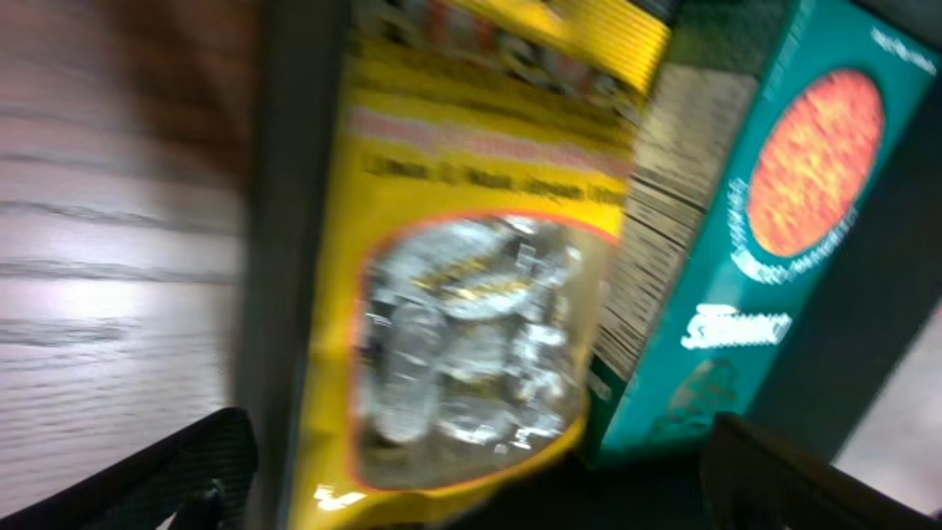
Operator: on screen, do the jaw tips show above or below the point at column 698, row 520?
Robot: above
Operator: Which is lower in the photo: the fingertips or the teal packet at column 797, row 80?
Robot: the fingertips
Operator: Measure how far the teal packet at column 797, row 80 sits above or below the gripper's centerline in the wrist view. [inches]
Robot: 2.4 in up
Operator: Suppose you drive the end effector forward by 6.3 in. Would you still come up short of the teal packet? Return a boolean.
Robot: false
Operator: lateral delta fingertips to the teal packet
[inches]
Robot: 3.7 in to the right
